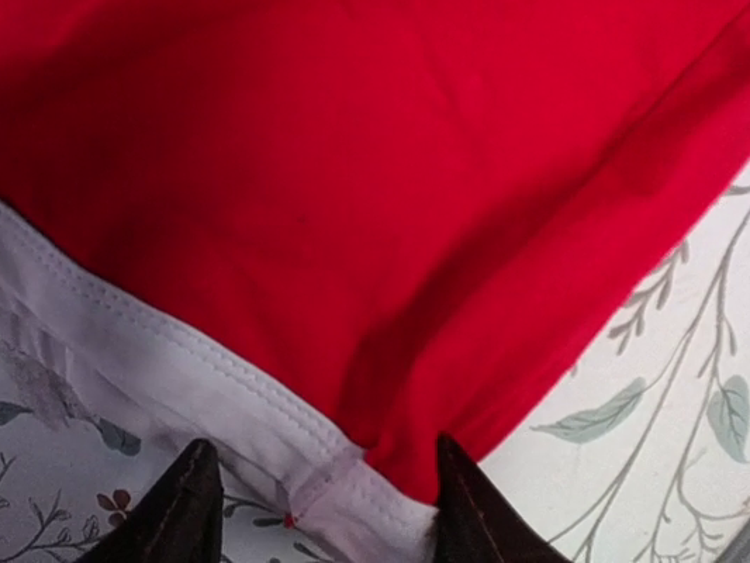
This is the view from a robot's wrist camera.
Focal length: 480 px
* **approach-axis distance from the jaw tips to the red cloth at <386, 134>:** 0.022 metres
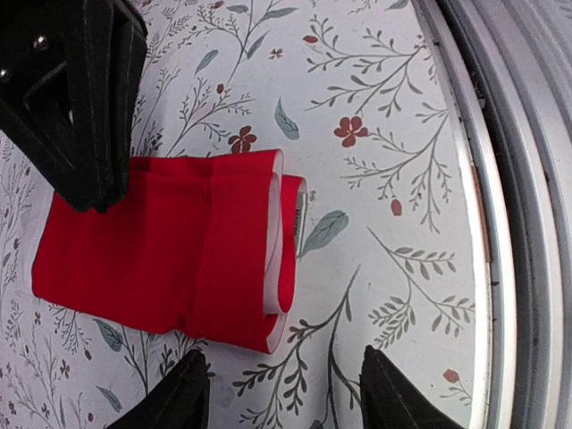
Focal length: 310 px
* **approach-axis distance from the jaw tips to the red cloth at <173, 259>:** 0.063 metres
